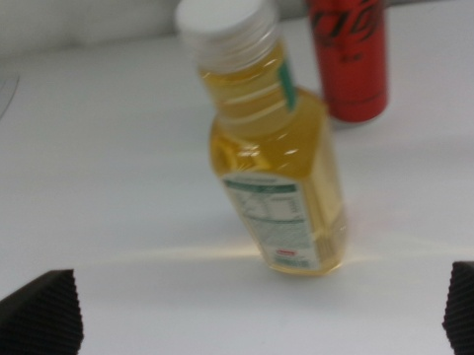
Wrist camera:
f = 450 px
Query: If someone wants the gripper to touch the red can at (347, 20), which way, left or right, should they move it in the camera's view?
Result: Right
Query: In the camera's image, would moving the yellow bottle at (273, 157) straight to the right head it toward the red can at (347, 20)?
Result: Yes
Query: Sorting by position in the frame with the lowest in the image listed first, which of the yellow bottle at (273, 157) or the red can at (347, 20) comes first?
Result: The yellow bottle
